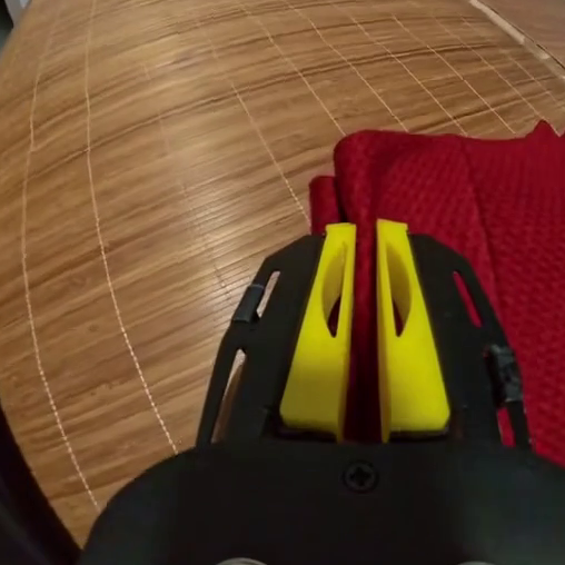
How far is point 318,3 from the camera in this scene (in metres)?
0.319

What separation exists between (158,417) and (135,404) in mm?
17

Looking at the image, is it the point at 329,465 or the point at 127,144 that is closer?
the point at 329,465

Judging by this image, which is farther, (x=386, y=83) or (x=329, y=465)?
(x=386, y=83)

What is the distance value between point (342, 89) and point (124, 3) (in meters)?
0.419

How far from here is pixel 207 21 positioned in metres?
0.306

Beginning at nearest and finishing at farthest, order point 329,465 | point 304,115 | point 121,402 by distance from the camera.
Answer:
point 329,465 → point 121,402 → point 304,115

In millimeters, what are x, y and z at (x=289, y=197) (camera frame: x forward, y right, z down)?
(222, 4, -61)

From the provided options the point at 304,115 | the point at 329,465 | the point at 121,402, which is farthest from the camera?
the point at 304,115

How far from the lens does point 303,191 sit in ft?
0.731

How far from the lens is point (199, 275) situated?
0.206 meters

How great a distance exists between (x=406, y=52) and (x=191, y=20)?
279 mm

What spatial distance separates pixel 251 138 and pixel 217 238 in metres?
0.092

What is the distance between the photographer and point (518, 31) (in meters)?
0.320

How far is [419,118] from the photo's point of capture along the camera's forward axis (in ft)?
0.805

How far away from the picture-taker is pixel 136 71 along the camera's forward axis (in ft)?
0.903

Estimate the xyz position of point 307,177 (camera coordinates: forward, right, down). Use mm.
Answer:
(227, 17, -79)

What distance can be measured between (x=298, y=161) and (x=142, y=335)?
16.6 centimetres

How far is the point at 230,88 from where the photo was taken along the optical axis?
260mm

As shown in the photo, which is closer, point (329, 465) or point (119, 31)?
point (329, 465)

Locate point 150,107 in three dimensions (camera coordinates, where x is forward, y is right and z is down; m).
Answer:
(0.255, -0.132, -0.154)

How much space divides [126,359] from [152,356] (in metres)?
0.019

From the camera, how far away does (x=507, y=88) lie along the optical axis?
0.264 m
